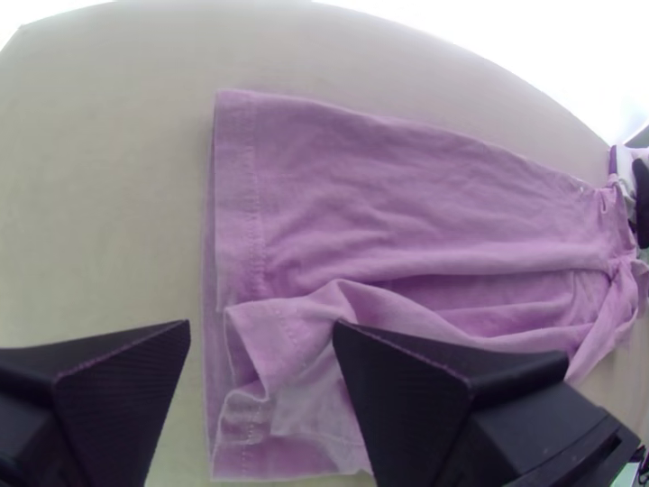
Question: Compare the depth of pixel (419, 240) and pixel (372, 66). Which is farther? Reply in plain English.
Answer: Pixel (372, 66), it's more distant.

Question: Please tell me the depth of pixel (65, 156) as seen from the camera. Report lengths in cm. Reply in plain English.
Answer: Close to 14.4 centimetres.

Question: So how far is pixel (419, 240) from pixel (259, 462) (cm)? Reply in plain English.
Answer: 15.8 centimetres or so.

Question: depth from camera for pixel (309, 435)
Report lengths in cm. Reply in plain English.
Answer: I'd estimate 12.8 centimetres.

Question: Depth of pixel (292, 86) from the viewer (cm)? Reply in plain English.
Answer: 21.0 centimetres, roughly.

